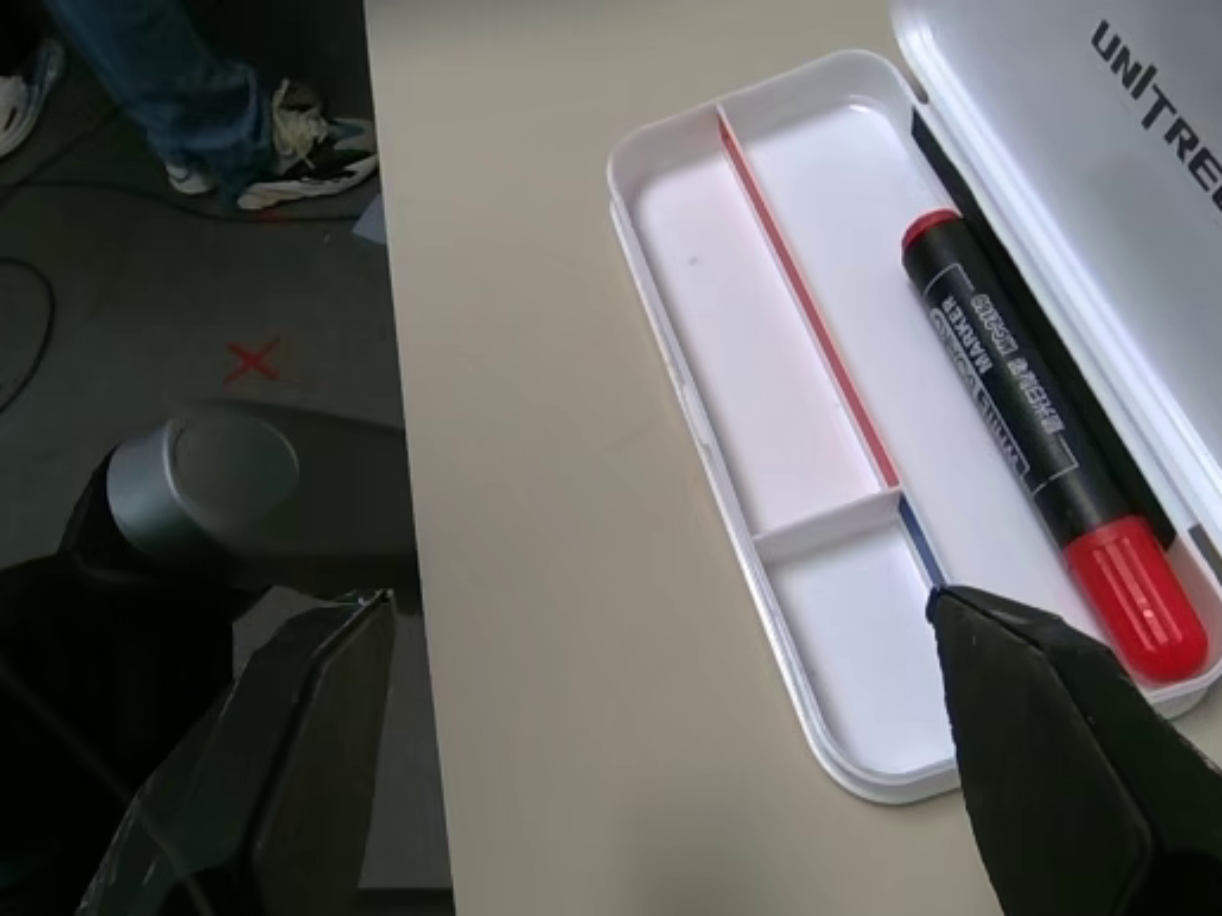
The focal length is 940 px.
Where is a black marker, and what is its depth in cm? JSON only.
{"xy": [1021, 395], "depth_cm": 20.7}
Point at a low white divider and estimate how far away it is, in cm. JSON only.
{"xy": [831, 520], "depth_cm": 21.1}
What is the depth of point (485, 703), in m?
0.23
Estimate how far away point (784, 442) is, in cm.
22.9
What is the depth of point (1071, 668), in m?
0.09
